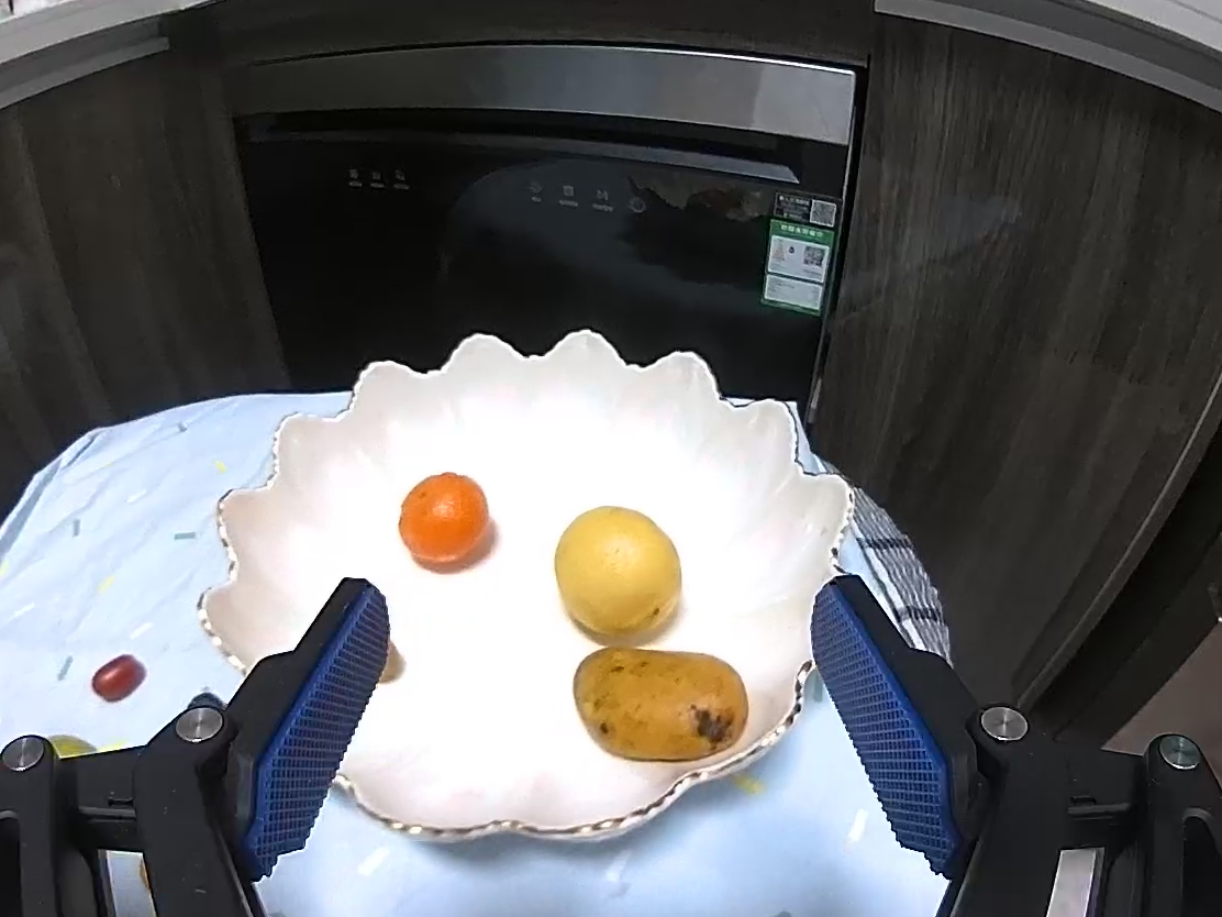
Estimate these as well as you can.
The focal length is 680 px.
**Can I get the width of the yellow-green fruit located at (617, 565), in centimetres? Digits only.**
5.4

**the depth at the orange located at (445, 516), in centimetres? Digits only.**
31.0

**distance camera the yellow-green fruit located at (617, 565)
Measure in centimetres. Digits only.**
27.3

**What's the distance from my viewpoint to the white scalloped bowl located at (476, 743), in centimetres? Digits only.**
25.2

